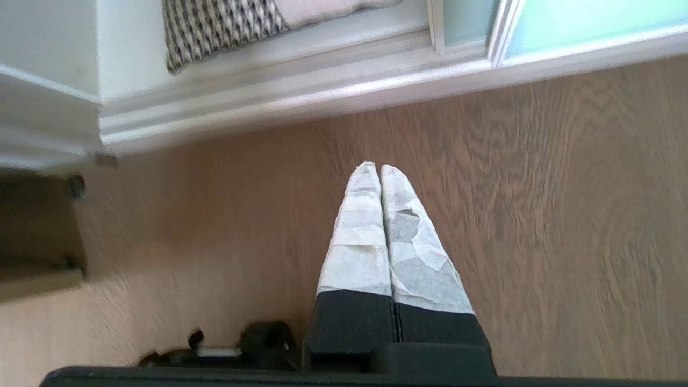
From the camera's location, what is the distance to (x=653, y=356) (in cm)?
55.8

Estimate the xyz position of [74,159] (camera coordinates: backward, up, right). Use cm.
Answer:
(-79.5, 8.0, -62.9)

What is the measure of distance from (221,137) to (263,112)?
0.153m

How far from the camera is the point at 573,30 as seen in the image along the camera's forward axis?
1.565 ft

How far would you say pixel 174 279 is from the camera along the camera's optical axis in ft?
2.611

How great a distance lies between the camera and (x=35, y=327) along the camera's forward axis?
89.2cm

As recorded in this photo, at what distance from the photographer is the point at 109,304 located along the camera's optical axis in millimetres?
838

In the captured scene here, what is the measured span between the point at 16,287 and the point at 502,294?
971 mm

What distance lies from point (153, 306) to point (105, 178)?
343mm

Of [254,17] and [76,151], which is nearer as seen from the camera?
[254,17]

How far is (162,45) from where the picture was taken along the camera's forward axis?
0.738 meters

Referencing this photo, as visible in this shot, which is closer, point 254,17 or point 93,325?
point 254,17

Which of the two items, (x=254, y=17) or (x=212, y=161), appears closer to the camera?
(x=254, y=17)

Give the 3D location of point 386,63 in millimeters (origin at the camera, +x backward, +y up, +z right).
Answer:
(-616, 234, 72)

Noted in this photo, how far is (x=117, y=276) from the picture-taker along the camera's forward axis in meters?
0.836

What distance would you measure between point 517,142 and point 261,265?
559 millimetres

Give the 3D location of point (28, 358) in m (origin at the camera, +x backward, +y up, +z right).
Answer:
(-0.894, -0.427, -0.824)

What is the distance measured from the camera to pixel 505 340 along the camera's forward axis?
613mm

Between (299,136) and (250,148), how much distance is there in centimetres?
11.8

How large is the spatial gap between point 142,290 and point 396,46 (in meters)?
0.781

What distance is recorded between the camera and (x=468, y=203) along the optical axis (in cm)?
63.7
